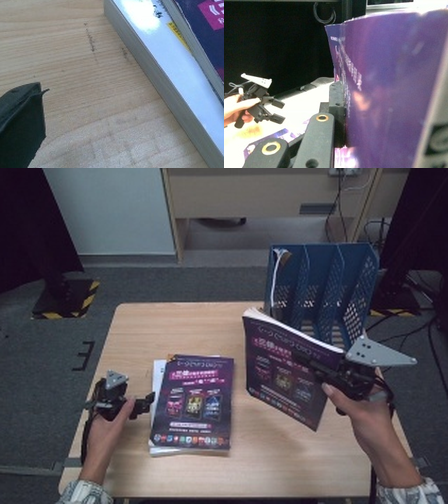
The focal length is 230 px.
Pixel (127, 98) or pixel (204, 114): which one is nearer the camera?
Pixel (204, 114)
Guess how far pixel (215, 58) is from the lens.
130 mm
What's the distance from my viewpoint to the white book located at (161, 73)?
136 mm
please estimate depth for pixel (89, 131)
136 mm
